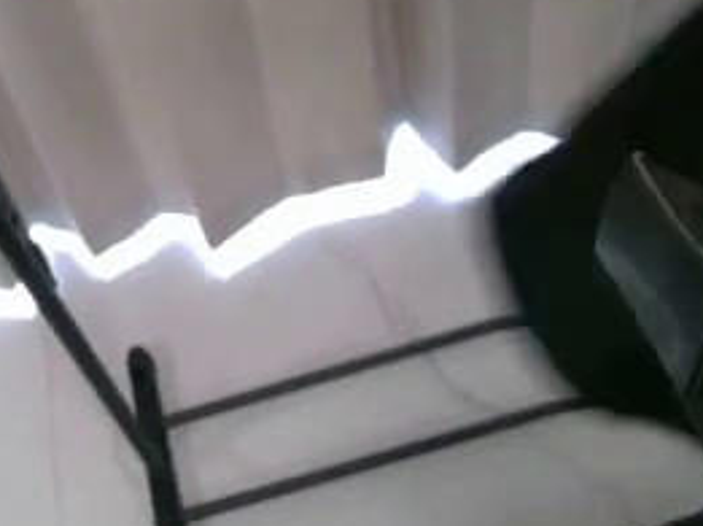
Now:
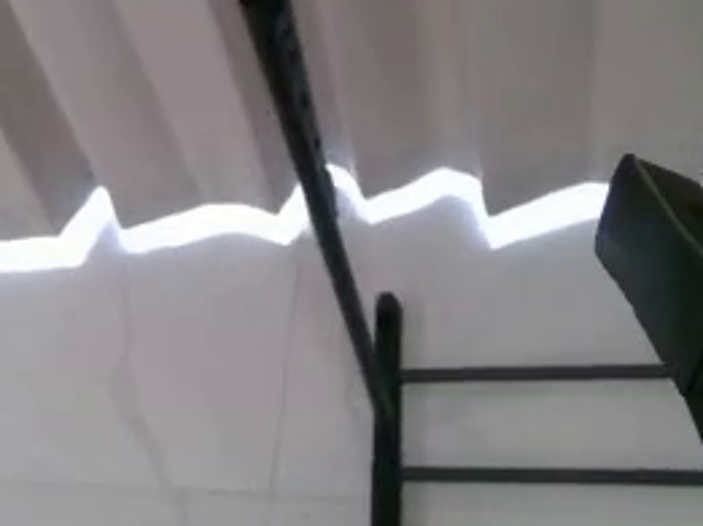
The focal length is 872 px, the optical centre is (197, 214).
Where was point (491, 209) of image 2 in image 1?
[213, 242]
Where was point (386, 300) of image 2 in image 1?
[136, 354]
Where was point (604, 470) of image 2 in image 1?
[359, 457]
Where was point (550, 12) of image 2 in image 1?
[219, 55]
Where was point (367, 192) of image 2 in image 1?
[96, 251]
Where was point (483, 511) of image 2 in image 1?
out of view
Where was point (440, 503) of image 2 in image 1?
out of view
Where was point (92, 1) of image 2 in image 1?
out of view
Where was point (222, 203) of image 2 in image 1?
out of view
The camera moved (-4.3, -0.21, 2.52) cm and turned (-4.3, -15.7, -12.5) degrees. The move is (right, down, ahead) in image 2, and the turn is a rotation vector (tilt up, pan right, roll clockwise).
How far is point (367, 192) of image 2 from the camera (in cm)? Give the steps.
Match in image 1: (96, 251)
Lens distortion: small
Without the rotation = (96, 251) rotated by (4.3, 15.7, 12.5) degrees = (336, 189)
Shift in x = 336 - 367 = -31 px
Pixels from centre = 336 - 197 = 139 px
Depth = (focal length * move right - pixels from centre * move ahead) / shift = (872 * (-4.3) - 139 * 2.52) / (-31) = (-3749.6 - 350.28) / (-31) = -4099.88 / (-31) = 132.3 cm
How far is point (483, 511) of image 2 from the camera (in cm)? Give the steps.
Match in image 1: out of view, so can't triangulate
Estimated depth: about 103.6 cm
